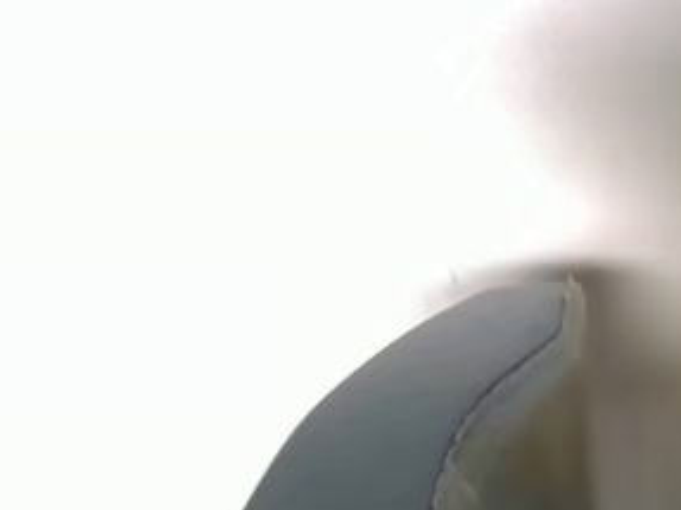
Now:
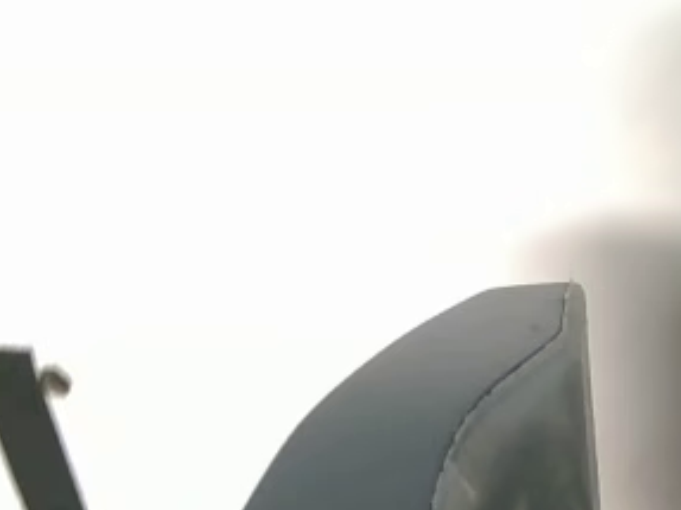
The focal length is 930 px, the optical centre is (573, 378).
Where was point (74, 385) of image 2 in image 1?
out of view
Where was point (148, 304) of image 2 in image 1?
out of view
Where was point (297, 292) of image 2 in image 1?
out of view
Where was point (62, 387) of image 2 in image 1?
out of view
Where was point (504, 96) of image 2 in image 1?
out of view
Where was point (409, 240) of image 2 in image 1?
out of view
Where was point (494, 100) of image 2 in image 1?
out of view
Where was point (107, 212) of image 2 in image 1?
out of view
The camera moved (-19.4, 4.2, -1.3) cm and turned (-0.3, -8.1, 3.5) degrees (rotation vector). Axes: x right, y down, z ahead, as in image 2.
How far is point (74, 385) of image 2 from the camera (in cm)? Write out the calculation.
In image 1: out of view, so can't triangulate
Depth ≈ 24.4 cm
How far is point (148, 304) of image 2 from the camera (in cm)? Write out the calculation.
In image 1: out of view, so can't triangulate
Depth ≈ 23.0 cm
